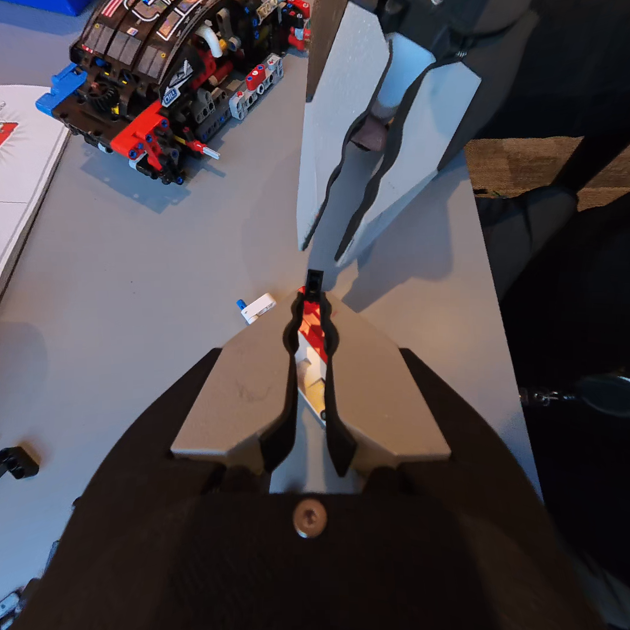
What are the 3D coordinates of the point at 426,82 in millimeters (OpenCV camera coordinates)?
(49, -102, 127)

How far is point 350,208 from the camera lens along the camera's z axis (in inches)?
9.01

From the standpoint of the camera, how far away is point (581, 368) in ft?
0.62

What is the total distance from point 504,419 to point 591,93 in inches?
9.99

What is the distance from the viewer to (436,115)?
0.13 meters

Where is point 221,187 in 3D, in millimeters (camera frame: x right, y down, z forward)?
(-78, -106, 236)

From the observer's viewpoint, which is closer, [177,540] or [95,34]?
[177,540]

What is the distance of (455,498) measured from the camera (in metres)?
0.06

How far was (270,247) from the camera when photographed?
218mm

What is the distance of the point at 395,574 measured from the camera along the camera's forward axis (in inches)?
1.68

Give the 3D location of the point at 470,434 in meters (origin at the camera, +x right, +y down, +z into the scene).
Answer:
(0.037, 0.029, 0.068)

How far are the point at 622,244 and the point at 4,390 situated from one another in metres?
0.42

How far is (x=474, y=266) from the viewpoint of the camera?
21.2 cm

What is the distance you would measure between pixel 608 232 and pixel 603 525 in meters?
0.20

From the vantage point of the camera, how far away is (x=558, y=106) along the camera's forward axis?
230mm

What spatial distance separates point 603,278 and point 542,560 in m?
0.23

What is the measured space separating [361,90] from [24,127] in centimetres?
31.5

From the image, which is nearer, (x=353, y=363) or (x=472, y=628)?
(x=472, y=628)

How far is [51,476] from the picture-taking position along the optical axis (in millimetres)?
167

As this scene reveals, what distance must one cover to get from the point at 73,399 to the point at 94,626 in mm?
192

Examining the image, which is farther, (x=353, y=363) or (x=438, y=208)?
(x=438, y=208)

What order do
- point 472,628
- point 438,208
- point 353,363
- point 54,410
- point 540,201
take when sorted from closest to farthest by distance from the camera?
point 472,628 < point 353,363 < point 54,410 < point 438,208 < point 540,201

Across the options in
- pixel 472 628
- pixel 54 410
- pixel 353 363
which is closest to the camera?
pixel 472 628
